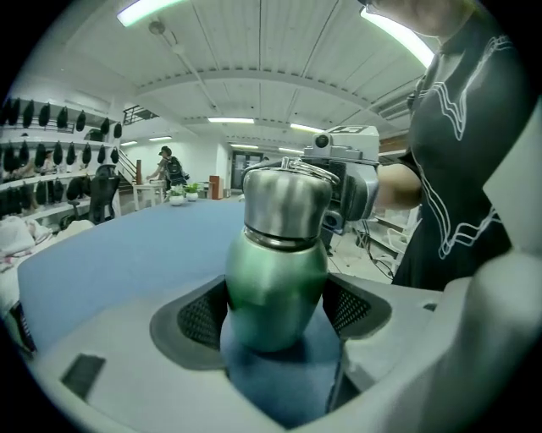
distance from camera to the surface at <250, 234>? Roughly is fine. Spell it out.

eight centimetres

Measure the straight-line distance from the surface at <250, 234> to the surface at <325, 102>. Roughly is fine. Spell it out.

three hundred forty-four centimetres

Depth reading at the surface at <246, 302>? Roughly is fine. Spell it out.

eight centimetres

